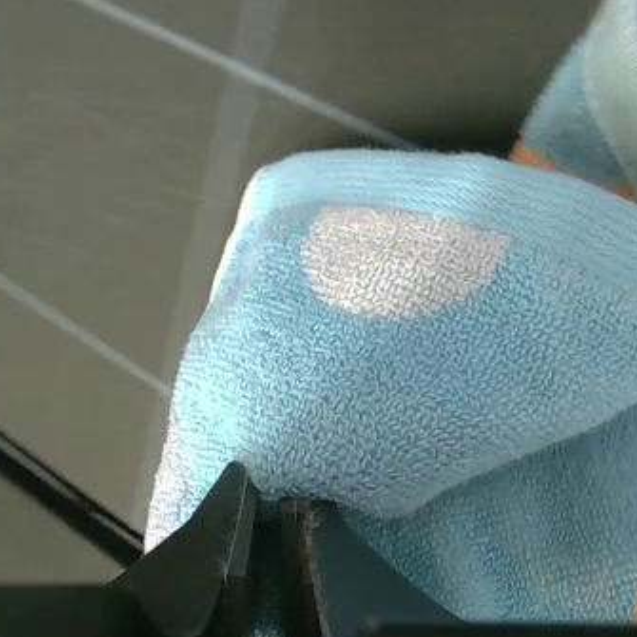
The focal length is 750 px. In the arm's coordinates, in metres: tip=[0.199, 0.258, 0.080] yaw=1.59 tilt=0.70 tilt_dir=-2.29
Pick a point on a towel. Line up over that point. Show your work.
Towel: pixel (582, 381)
Spot straight below the gripper: (407, 370)
Offset right in the image ≈ 0.055 m
Offset up in the image ≈ 0.032 m
Image right, in the arm's axes = (cos(yaw), sin(yaw)) = (cos(1.59), sin(1.59)) = (-0.019, 1.000)
Image up, in the arm's axes = (-sin(yaw), cos(yaw)) = (-1.000, -0.019)
Move = offset right * image right + offset up * image up = 0.055 * (-0.019, 1.000) + 0.032 * (-1.000, -0.019) = (-0.033, 0.054) m
Target = tip + move = (0.199, 0.258) + (-0.033, 0.054) = (0.166, 0.312) m
Length of the move = sqrt((-0.033)^2 + 0.054^2) = 0.063 m
Already lined up (within 0.02 m)? 0.063 >= 0.02, so no
